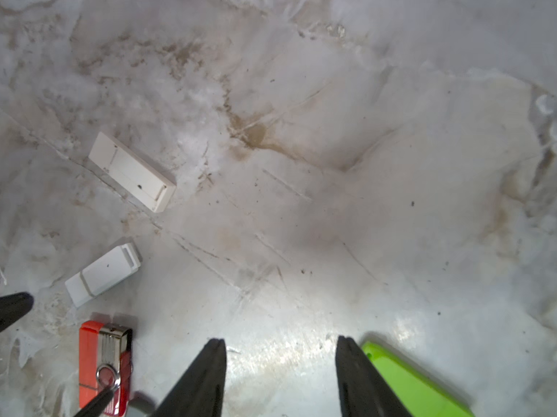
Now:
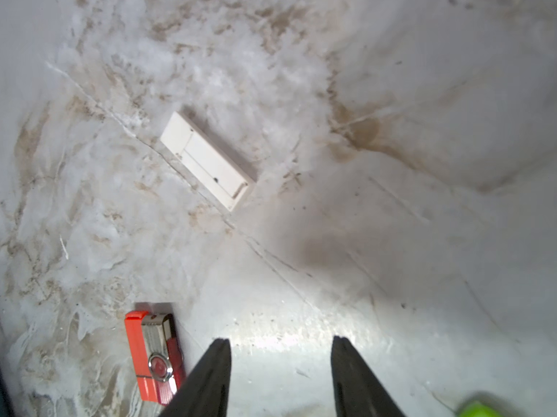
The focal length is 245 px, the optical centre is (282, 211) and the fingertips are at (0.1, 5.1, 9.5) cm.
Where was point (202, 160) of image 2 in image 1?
[127, 171]
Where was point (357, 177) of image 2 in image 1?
[254, 171]
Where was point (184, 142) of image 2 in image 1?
[109, 157]
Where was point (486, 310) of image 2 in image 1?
[360, 263]
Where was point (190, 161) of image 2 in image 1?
[117, 173]
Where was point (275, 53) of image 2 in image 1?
[181, 79]
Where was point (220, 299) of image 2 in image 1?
[155, 296]
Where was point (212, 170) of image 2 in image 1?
[137, 179]
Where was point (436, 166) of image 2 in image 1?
[309, 155]
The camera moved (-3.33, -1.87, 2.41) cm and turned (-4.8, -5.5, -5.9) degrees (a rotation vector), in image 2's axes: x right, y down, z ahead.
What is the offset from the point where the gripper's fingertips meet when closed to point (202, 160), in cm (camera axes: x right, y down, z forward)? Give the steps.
Same point in image 1: (127, 171)
Lens distortion: small
With the camera's turn undone = (127, 171) rotated by (4.8, 5.5, 5.9) degrees = (161, 138)
Parallax in x = 161 - 202 = -41 px
Pixels from centre = 161 - 282 = -121 px
Depth = (focal length * move right - pixels from centre * move ahead) / parallax = (245 * (-3.33) - (-121) * 2.41) / (-41) = (-815.85 - (-291.61)) / (-41) = -524.24 / (-41) = 12.8 cm
Right of the camera ~ -4.2 cm
Down from the camera ~ -2.5 cm
Offset = (right, down, depth) - fingertips = (-4.2, -2.5, 12.8) - (0.1, 5.1, 9.5) = (-4.3, -7.6, 3.3) cm
Is that point where the fingertips would close? no
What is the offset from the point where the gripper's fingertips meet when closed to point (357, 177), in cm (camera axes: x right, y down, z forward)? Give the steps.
Same point in image 1: (254, 171)
Lens distortion: small
With the camera's turn undone = (254, 171) rotated by (4.8, 5.5, 5.9) degrees = (283, 148)
Parallax in x = 283 - 357 = -74 px
Pixels from centre = 283 - 282 = 1 px
Depth = (focal length * move right - pixels from centre * move ahead) / parallax = (245 * (-3.33) - 1 * 2.41) / (-74) = (-815.85 - 2.41) / (-74) = -818.26 / (-74) = 11.1 cm
Right of the camera = (x - centre x) * depth / focal length = (357 - 282) * 11.1 / 245 = 3.4 cm
Down from the camera = (y - centre y) * depth / focal length = (177 - 211) * 11.1 / 245 = -1.5 cm
Offset = (right, down, depth) - fingertips = (3.4, -1.5, 11.1) - (0.1, 5.1, 9.5) = (3.3, -6.6, 1.6) cm
Is that point where the fingertips would close? no
